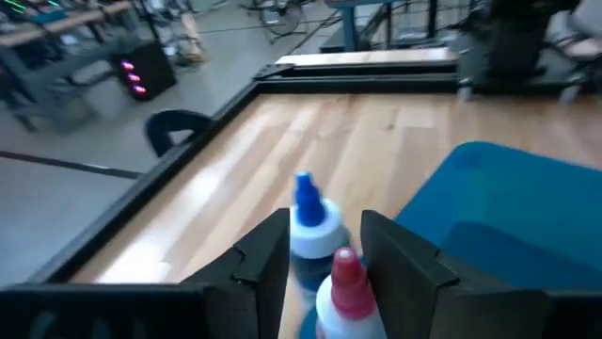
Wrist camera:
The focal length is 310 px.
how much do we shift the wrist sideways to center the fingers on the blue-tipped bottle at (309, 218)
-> left 0.7 centimeters
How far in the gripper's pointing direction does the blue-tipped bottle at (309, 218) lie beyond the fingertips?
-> 2.1 centimeters
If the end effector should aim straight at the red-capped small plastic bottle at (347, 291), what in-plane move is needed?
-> right 0.3 centimeters and down 0.6 centimeters
